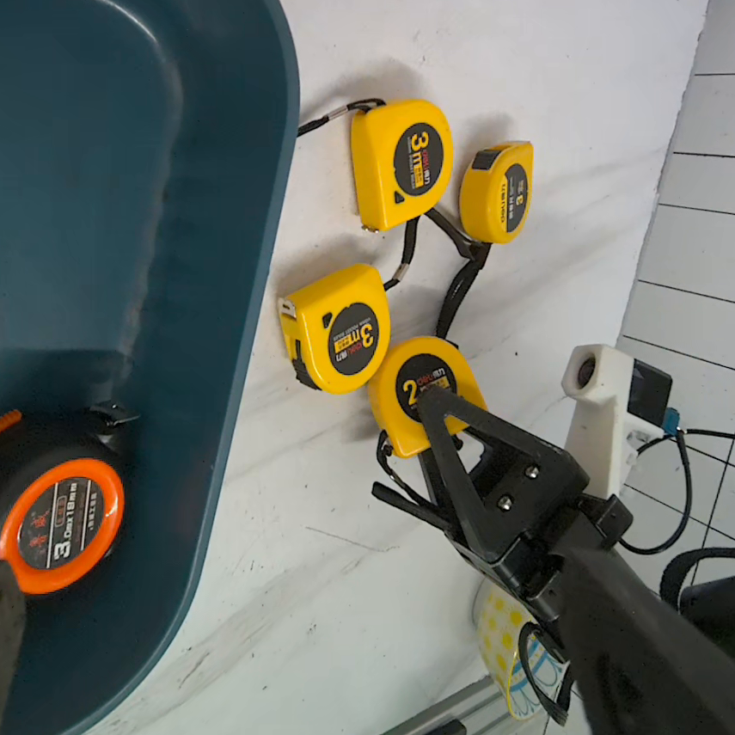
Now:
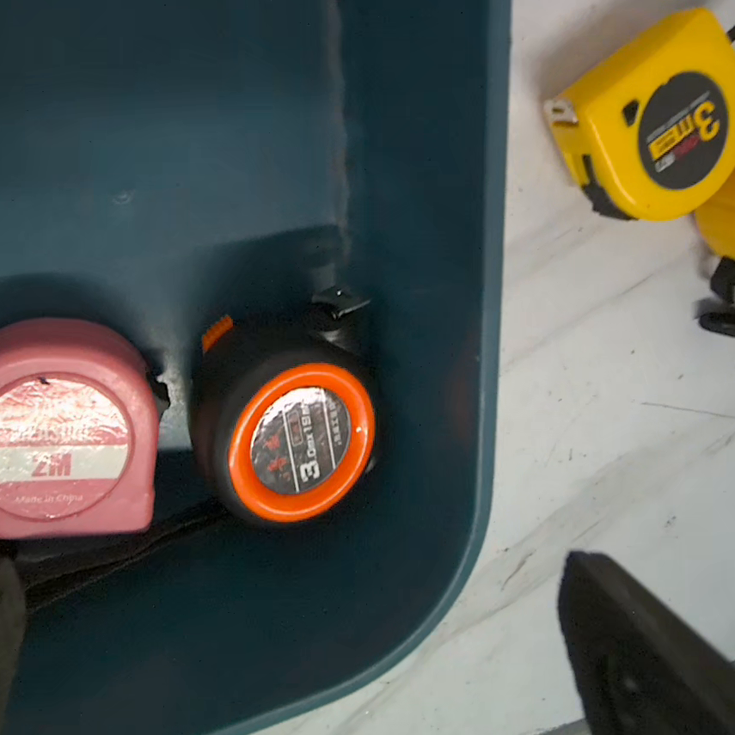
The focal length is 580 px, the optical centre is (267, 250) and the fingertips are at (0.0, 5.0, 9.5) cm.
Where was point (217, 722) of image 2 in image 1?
out of view
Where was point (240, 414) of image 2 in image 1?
[20, 492]
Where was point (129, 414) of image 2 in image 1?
out of view
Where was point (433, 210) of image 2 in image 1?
[199, 358]
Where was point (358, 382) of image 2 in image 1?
[117, 478]
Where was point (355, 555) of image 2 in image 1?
[80, 628]
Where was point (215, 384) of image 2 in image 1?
out of view
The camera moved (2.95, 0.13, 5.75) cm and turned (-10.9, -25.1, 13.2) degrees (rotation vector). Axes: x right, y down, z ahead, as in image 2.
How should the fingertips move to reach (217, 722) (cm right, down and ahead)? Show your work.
In image 1: out of view, so can't triangulate
Depth ≈ 15.1 cm
Right of the camera ≈ -1.3 cm
Down from the camera ≈ 11.5 cm
Offset = (right, down, depth) − fingertips = (-1.3, 11.5, 15.1) − (0.0, 5.0, 9.5) = (-1.3, 6.5, 5.6) cm
Between the fingers? no
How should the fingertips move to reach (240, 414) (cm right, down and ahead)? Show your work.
In image 1: (20, 492)
Lens distortion: small
Without the rotation = (20, 492) rotated by (10.9, 25.1, -13.2) degrees = (334, 375)
Disparity in x = 334 − 240 = 94 px
Pixels from centre = 334 − 267 = 67 px
Depth = (focal length × move right − pixels from centre × move ahead) / disparity = (580 × 2.95 − 67 × 5.75) / 94 = (1711 − 385.25) / 94 = 1325.75 / 94 = 14.1 cm
Right of the camera ≈ -0.7 cm
Down from the camera ≈ 3.7 cm
Offset = (right, down, depth) − fingertips = (-0.7, 3.7, 14.1) − (0.0, 5.0, 9.5) = (-0.7, -1.3, 4.6) cm
Between the fingers? no
